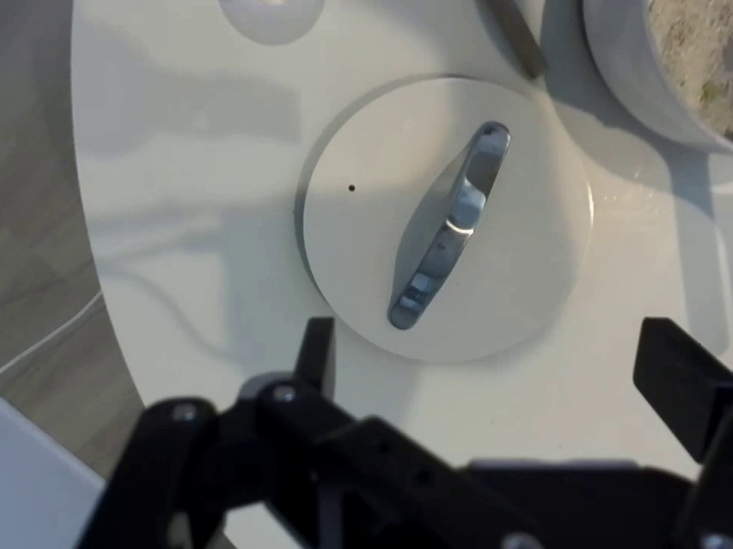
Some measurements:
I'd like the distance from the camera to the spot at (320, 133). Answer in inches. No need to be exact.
~15 in.
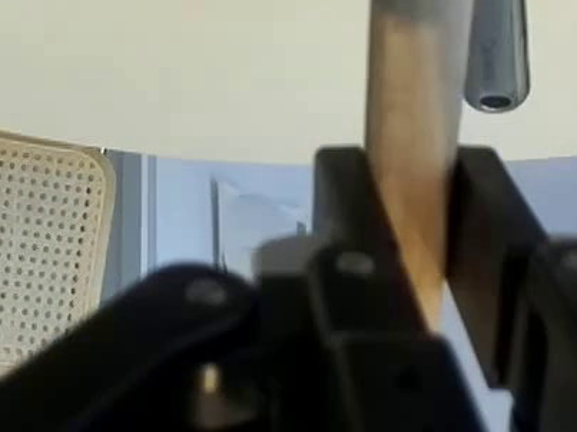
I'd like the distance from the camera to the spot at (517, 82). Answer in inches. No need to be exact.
~14 in.
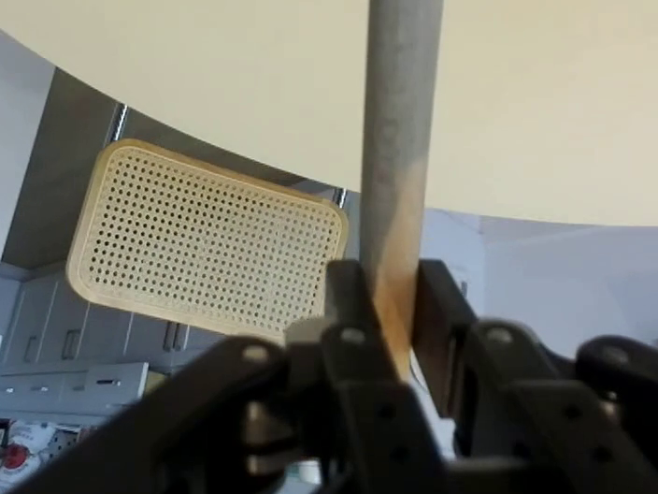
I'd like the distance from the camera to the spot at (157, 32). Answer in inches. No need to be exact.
~21 in.
